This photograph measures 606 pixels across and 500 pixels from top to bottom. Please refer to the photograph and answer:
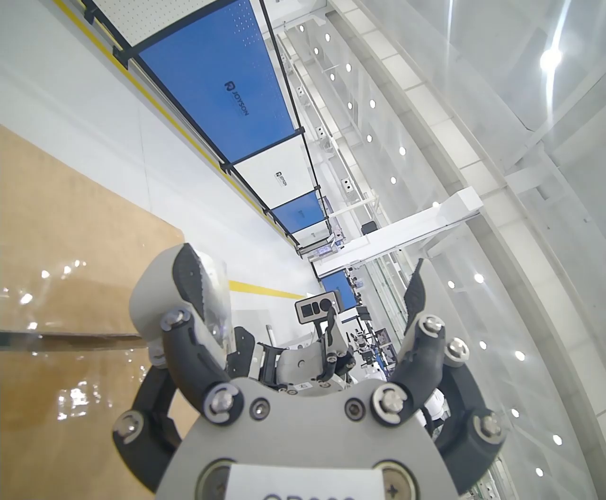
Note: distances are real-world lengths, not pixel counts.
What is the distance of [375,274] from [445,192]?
3547 millimetres

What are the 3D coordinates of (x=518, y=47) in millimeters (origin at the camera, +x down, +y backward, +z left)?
(-4474, -4269, -4598)

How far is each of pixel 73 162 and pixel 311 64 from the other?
10.428 meters

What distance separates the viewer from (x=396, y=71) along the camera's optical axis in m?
6.852

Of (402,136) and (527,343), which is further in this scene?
(402,136)

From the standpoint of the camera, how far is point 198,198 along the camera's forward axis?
2.037 m

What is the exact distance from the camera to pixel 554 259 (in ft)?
18.391

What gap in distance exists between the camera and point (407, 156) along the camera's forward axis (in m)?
7.698

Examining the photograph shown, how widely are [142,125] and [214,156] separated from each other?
4.085ft

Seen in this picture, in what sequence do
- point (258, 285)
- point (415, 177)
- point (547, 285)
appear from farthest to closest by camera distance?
point (415, 177) → point (547, 285) → point (258, 285)

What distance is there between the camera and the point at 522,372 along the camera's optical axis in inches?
233.48

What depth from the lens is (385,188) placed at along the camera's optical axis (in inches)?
327.88

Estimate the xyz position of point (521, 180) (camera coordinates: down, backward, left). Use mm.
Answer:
(-1859, -5628, -5635)

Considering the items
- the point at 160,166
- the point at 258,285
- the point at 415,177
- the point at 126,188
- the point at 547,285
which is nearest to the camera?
the point at 126,188

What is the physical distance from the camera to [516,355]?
6.109 m

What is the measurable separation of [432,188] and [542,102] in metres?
3.462

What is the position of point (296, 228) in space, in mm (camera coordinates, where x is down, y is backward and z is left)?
(-543, -5501, 283)

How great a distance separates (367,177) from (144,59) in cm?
768.8

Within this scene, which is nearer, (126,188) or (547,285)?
(126,188)

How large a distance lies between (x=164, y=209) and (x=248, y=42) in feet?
5.099

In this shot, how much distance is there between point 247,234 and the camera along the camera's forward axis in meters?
2.998

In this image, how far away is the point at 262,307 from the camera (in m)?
2.461

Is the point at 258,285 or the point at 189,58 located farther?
the point at 258,285
